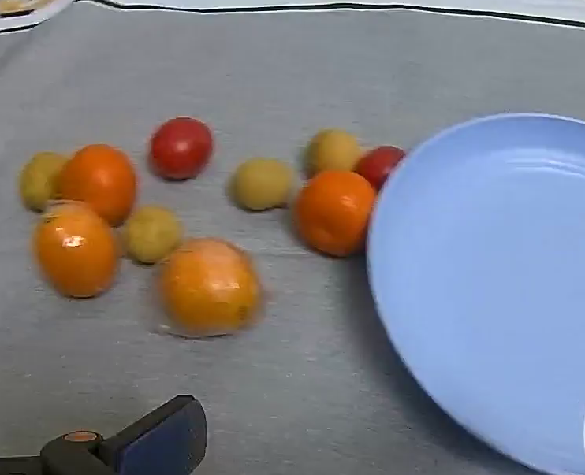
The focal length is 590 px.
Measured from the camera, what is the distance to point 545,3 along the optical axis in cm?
40.2

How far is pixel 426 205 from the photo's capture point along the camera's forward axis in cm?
26.7

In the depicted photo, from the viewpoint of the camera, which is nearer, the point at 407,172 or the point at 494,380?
the point at 494,380

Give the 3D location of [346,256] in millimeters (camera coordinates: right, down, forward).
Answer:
(25, 9, 269)

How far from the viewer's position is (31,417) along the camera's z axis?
220 millimetres

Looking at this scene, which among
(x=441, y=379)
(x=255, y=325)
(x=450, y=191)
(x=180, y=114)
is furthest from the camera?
(x=180, y=114)

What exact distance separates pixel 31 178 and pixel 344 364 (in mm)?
176

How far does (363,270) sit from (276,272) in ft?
0.129

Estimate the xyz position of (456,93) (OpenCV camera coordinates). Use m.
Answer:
(0.097, -0.088, 0.337)

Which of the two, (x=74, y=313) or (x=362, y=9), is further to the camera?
(x=362, y=9)

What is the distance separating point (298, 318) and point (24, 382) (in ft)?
0.411

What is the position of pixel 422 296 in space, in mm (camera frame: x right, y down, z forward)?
(55, 25, 246)

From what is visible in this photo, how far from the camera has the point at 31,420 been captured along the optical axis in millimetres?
220

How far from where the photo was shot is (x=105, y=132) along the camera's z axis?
1.037 feet

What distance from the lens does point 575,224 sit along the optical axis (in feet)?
0.876

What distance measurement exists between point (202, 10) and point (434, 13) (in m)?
0.164

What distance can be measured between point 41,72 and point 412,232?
0.256 metres

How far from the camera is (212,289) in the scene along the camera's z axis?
0.227 m

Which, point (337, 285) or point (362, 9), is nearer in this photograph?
point (337, 285)

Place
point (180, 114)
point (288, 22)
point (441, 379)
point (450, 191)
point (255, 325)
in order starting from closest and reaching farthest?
point (441, 379)
point (255, 325)
point (450, 191)
point (180, 114)
point (288, 22)

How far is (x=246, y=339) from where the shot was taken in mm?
244

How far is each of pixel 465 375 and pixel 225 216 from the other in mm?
135

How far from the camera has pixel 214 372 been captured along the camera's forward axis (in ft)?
0.769
